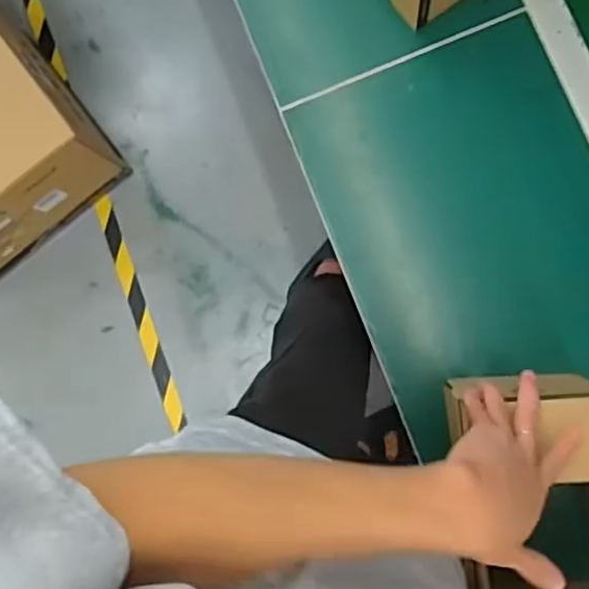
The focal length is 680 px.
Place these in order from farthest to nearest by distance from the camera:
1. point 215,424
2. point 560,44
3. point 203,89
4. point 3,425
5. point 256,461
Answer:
1. point 203,89
2. point 560,44
3. point 215,424
4. point 256,461
5. point 3,425

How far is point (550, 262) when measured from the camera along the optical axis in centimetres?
80.8

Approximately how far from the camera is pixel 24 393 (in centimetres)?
159.3

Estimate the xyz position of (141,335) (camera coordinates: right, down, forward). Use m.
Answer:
(-0.346, 0.087, 1.557)

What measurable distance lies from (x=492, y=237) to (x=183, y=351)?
2.842ft

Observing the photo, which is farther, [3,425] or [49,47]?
[49,47]

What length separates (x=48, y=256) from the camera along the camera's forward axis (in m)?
1.584

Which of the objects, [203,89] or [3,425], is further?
[203,89]

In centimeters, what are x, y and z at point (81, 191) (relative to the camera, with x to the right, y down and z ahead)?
(-46.8, -23.2, 149.2)

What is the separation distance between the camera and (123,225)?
5.204 ft

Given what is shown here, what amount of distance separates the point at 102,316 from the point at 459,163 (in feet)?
3.235

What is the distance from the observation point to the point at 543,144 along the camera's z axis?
0.774 meters

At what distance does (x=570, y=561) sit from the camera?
73.0cm

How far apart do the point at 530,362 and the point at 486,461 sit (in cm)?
43.5

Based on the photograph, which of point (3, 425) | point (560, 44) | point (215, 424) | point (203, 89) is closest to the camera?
point (3, 425)

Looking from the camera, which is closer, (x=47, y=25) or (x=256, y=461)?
(x=256, y=461)

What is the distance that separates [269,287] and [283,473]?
1164 mm

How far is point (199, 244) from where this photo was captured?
1560mm

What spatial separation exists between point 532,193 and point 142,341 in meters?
1.002

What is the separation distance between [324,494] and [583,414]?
0.269 meters

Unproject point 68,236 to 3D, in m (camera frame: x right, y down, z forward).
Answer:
(-0.520, -0.139, 1.566)

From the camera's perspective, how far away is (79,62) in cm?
163.8

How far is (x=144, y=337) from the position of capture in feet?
5.106
